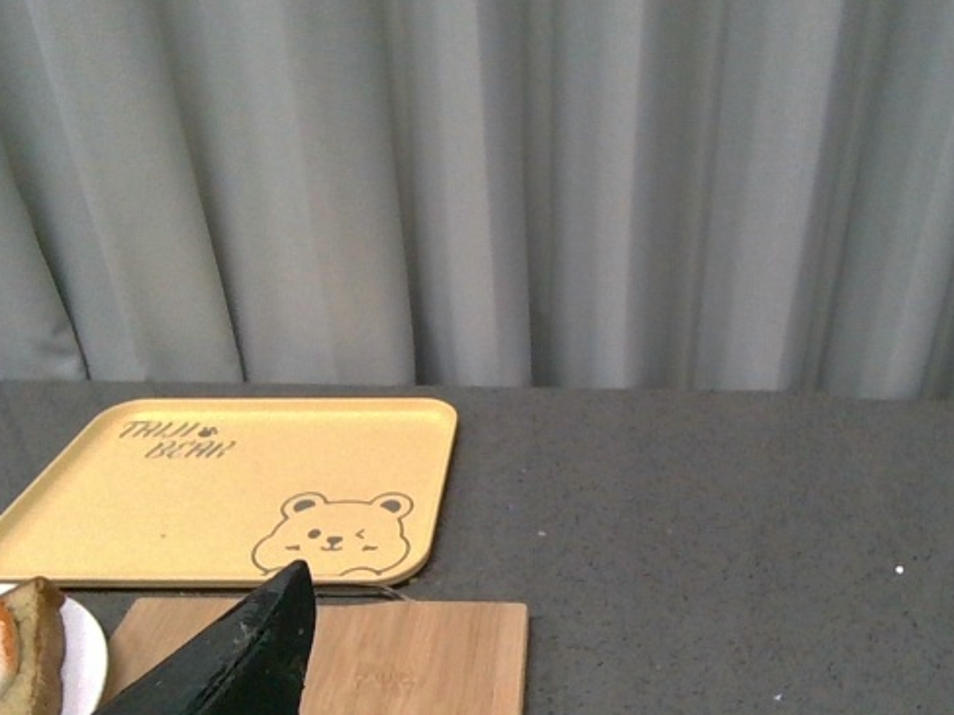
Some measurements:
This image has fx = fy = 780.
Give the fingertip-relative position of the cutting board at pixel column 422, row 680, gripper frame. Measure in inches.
Left: 3.2 inches, down: 10.5 inches, forward: 8.3 inches
